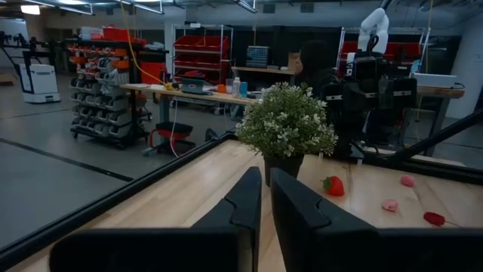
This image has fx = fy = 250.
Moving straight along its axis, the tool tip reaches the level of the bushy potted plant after 0.361 m.
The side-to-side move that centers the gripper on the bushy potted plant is 0.069 m to the right.
